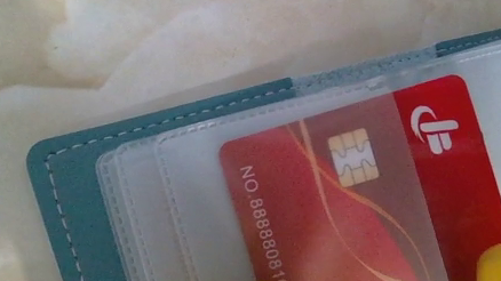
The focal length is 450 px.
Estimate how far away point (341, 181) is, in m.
0.09
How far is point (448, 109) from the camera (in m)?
0.09
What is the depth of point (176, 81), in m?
0.10
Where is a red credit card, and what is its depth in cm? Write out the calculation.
Pixel: (349, 194)
Endpoints: (253, 265), (497, 192)
Size in the image = √((497 - 253)² + (265 - 192)²) = 255 px
Physical size ≈ 5.3 cm
Distance = focal length · physical size / size in the image = 450 · 5.3 / 255 = 9.4 cm
